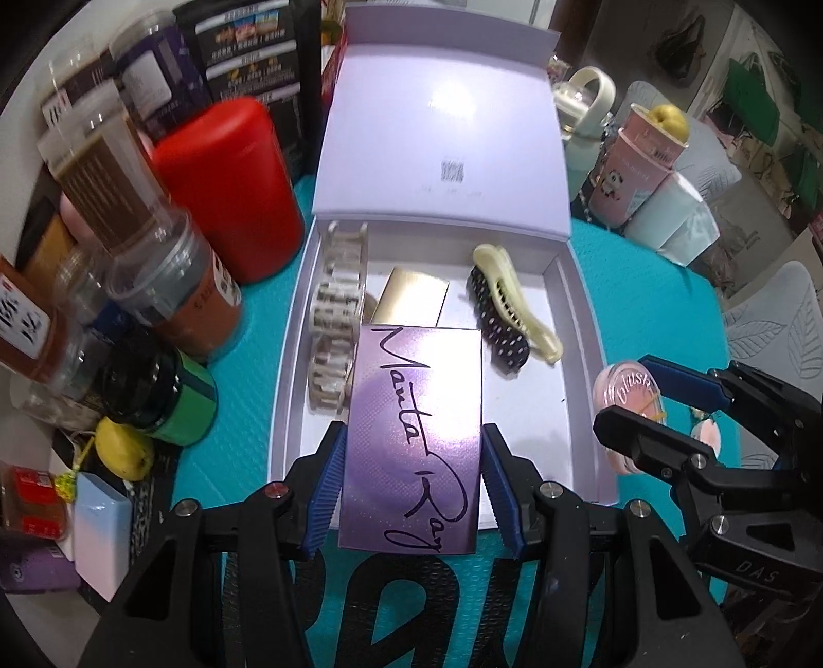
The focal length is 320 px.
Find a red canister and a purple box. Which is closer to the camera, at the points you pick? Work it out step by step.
Red canister: at (221, 165), depth ≈ 15.7 cm
Purple box: at (412, 444), depth ≈ 10.7 cm
Depths: 10.7 < 15.7
Closer: purple box
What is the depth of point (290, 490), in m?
0.07
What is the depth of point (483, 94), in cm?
22.5
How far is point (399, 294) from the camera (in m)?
0.22
